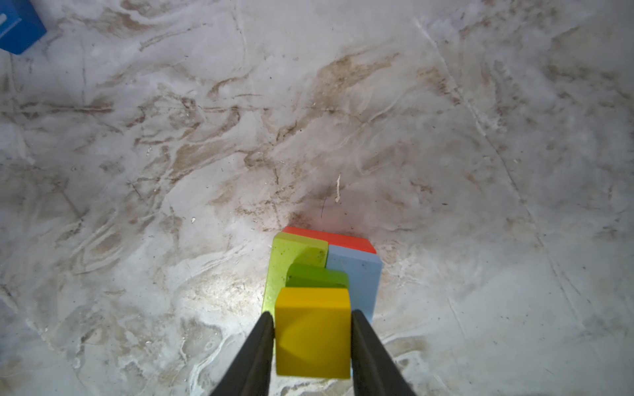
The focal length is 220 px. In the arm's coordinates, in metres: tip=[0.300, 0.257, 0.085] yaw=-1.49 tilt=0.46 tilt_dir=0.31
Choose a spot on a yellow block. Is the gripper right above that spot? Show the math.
Yellow block: pixel (313, 334)
Spot straight below the gripper: (309, 323)
Gap right in the picture: about 0.002 m
Gap up in the picture: about 0.001 m
Picture right, in the arm's axes = (cos(yaw), sin(yaw)) = (cos(-1.49), sin(-1.49)) = (0.081, -0.997)
Picture up, in the arm's axes = (-sin(yaw), cos(yaw)) = (0.997, 0.081)
Move = gap right * picture right + gap up * picture up = 0.002 * (0.081, -0.997) + 0.001 * (0.997, 0.081) = (0.001, -0.002) m
Goal = tip + move = (0.300, 0.257) + (0.001, -0.002) = (0.301, 0.255) m
Length of the move = sqrt(0.001^2 + (-0.002)^2) = 0.002 m
Lined up (within 0.02 m)? 0.002 < 0.02, so yes
